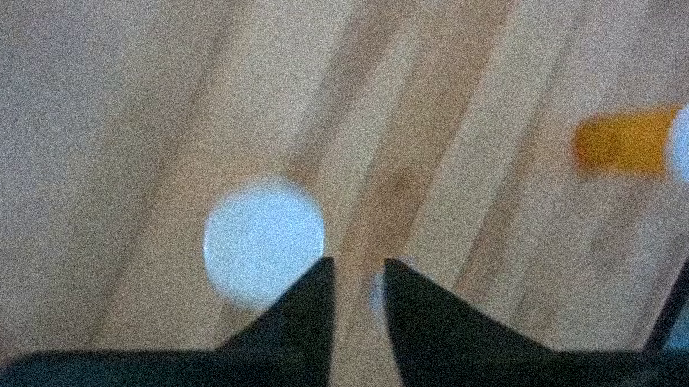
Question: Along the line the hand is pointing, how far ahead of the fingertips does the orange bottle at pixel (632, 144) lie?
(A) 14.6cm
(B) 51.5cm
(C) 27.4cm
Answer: (A) 14.6cm

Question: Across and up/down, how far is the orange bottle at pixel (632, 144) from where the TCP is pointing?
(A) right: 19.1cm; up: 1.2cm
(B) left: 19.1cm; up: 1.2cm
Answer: (A) right: 19.1cm; up: 1.2cm

